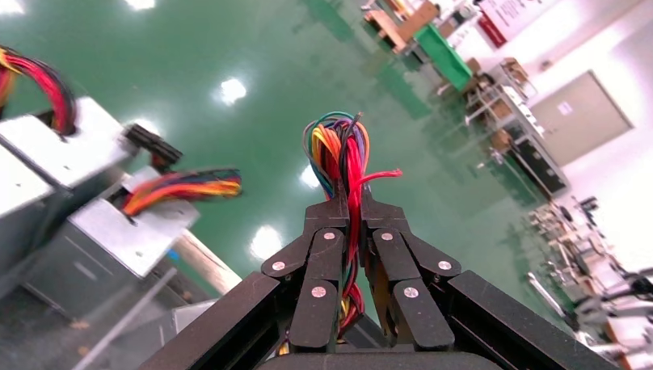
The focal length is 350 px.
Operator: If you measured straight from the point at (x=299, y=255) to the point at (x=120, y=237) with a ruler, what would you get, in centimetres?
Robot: 25.0 cm
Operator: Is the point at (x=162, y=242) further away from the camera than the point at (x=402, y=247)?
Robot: Yes
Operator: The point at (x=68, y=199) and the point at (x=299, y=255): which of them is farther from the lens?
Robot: The point at (x=68, y=199)
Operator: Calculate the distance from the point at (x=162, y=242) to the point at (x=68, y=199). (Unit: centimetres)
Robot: 8.3 cm
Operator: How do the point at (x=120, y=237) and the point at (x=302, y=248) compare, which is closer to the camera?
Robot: The point at (x=302, y=248)
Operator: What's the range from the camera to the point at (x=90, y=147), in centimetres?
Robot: 29.6 cm
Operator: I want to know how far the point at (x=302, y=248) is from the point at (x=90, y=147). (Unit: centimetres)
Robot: 27.0 cm
